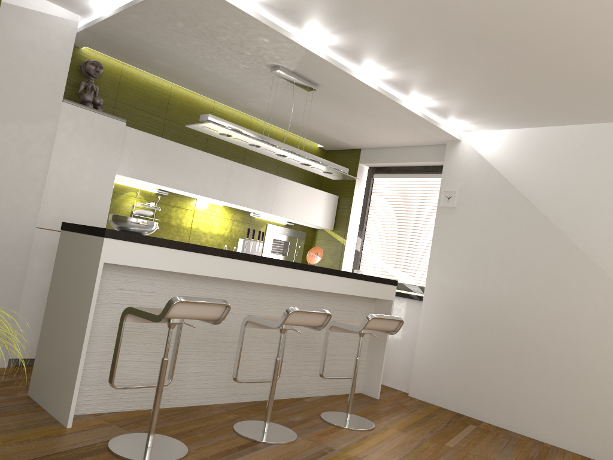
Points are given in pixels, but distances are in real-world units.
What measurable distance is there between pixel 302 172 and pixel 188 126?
285cm

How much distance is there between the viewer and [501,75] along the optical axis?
3.95m

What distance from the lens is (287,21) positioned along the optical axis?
3667 mm

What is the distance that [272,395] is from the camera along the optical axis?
11.4 ft

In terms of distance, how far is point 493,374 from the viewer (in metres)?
4.84

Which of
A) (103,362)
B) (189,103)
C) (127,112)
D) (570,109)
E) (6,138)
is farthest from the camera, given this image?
(189,103)

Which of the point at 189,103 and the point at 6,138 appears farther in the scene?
the point at 189,103

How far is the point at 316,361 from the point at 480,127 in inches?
109

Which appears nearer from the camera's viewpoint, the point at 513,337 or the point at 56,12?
the point at 56,12

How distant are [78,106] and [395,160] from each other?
11.3 ft

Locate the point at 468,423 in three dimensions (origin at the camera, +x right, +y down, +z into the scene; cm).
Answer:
(142, 170, 465)

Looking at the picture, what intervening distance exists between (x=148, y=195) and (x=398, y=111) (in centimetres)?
253

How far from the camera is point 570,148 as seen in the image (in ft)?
15.4

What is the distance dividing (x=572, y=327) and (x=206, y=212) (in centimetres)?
366

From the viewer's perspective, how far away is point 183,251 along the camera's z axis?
341cm

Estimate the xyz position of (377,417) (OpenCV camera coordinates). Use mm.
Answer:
(579, 1531, 4330)

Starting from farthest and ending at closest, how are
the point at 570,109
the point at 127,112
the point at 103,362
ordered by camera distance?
1. the point at 127,112
2. the point at 570,109
3. the point at 103,362

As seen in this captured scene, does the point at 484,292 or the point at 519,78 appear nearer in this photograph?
the point at 519,78

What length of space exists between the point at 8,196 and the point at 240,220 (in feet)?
8.41

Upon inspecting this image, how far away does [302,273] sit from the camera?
4.19 m

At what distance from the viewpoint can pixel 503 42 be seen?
11.3ft

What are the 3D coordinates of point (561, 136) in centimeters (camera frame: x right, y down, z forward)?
(230, -84, 478)

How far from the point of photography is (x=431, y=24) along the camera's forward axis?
3364 mm
